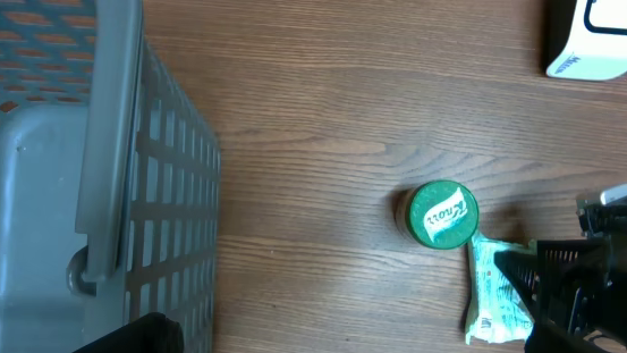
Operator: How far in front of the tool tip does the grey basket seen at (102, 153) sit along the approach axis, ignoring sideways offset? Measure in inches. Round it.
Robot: 3
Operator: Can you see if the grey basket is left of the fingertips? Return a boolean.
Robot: true
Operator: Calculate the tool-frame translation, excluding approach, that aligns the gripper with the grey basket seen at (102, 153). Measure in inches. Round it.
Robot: left by 4 and up by 1
